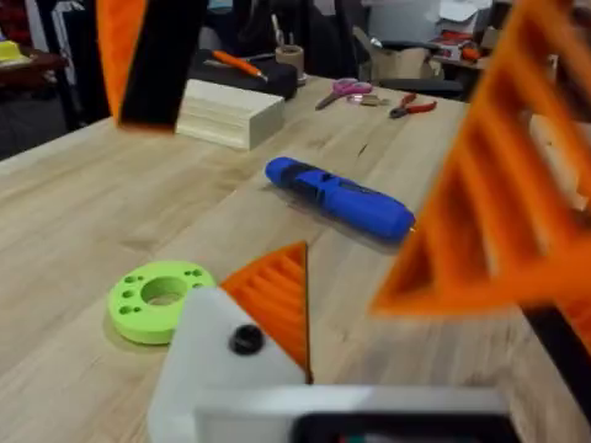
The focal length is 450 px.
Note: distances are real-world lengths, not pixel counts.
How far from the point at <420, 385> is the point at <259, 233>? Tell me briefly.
Somewhere around 23.6 cm.
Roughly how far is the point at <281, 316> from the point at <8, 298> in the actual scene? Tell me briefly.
Estimated: 34.7 cm.
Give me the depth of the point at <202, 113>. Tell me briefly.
I'd estimate 69.5 cm.
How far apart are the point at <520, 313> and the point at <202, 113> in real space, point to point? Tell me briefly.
Roughly 51.8 cm in a straight line.
